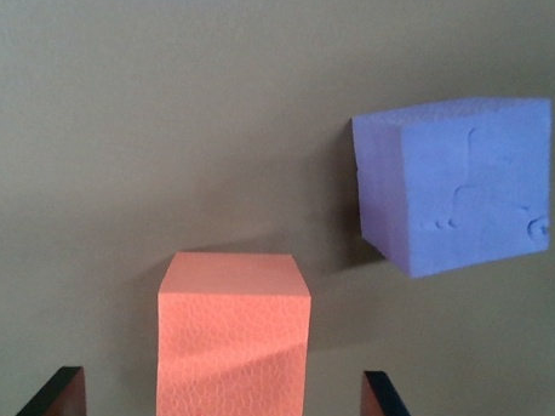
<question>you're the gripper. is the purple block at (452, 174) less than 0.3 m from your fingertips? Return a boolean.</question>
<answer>True</answer>
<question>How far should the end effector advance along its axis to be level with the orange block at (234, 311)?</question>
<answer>0.5 in.</answer>
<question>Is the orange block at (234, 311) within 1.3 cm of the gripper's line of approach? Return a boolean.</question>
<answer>False</answer>
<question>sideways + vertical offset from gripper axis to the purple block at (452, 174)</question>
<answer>Right: 3.3 in and up: 3.0 in.</answer>
